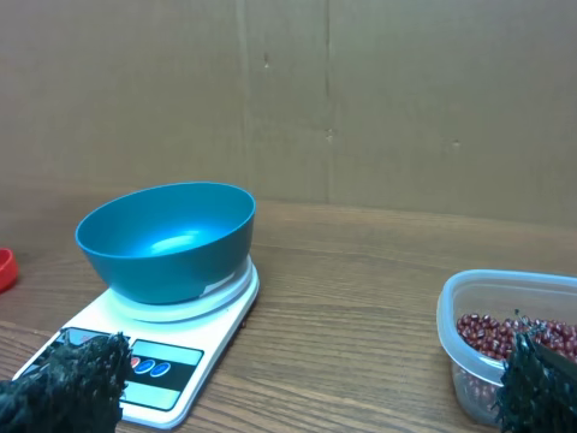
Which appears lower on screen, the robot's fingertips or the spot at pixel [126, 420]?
The spot at pixel [126, 420]
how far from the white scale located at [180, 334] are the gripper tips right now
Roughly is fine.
11 inches
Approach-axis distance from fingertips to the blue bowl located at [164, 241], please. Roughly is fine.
13 inches
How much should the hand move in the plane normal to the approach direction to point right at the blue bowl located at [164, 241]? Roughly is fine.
Left by 7 inches and down by 6 inches
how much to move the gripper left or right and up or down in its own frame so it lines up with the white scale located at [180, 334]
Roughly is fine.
Left by 5 inches and down by 7 inches
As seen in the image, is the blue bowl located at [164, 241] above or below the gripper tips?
Above
